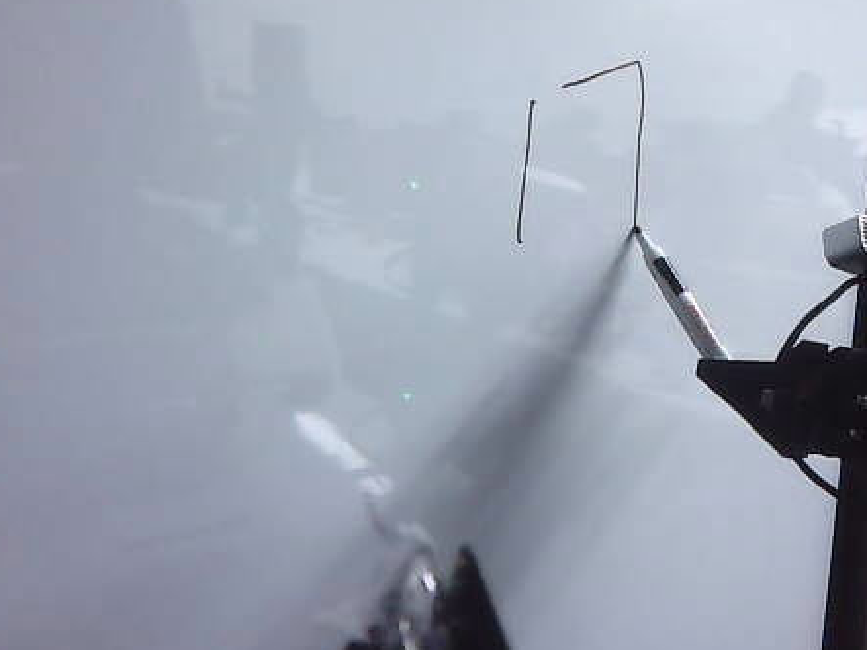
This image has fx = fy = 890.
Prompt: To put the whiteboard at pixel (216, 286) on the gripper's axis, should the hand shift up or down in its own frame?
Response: Down

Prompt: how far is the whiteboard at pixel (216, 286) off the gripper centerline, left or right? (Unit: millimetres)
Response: Left 142 millimetres

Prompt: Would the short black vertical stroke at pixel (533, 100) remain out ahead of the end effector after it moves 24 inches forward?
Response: No

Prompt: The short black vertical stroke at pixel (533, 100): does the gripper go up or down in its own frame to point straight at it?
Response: Down

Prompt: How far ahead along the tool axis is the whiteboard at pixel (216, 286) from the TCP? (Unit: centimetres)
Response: Approx. 29.2 centimetres

